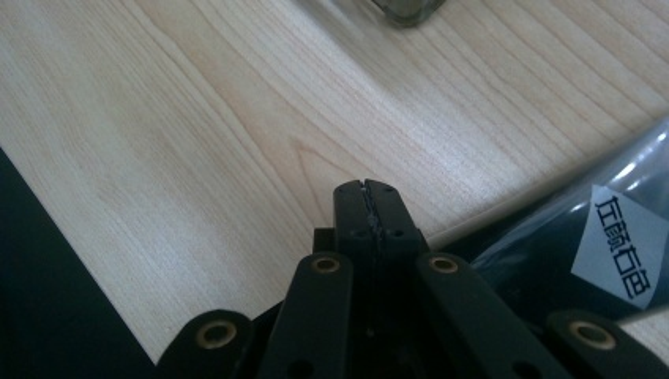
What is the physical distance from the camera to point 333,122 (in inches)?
5.38

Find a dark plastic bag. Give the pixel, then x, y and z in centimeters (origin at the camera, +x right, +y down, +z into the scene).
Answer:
(600, 237), at (8.1, 1.5, 10.3)

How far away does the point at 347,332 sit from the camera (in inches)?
2.13

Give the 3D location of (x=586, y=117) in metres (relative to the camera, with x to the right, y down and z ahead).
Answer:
(0.093, -0.026, 0.126)

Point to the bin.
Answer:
(406, 8)

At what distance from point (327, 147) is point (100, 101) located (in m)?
0.10

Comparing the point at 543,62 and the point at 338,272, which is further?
the point at 543,62

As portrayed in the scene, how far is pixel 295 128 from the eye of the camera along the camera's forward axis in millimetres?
138

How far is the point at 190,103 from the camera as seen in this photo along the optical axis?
14.5 cm

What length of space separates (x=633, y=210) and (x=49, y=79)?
0.743 ft

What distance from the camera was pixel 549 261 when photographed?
0.284 feet

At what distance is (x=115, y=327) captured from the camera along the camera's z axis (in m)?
0.14

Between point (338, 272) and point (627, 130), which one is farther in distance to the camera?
point (627, 130)

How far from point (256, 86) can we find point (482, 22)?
9.3 centimetres

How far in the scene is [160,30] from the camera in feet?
0.49

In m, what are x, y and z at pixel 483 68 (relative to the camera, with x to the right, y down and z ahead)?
(0.058, -0.047, 0.132)

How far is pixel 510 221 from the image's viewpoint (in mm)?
92

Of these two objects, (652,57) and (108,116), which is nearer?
(652,57)

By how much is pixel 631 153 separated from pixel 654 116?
0.089 ft
